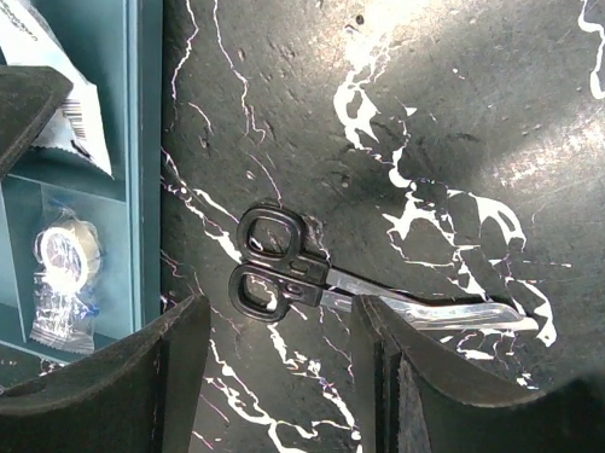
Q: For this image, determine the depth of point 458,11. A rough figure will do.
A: 18 cm
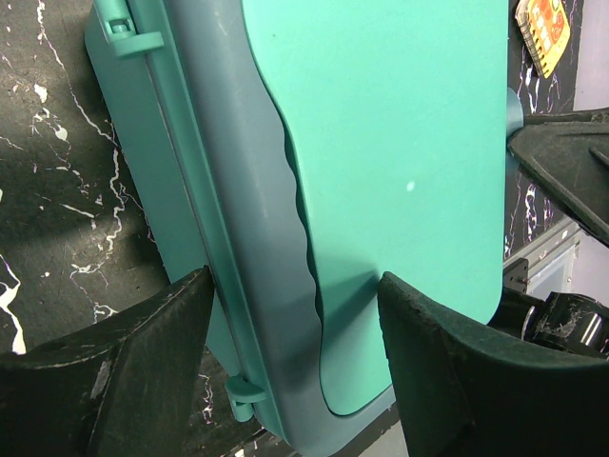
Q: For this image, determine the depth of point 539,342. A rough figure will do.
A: 44 cm
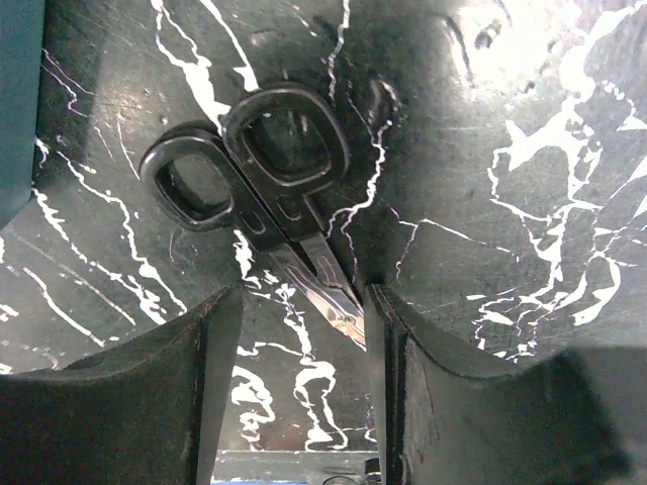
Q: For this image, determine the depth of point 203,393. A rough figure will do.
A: 10 cm
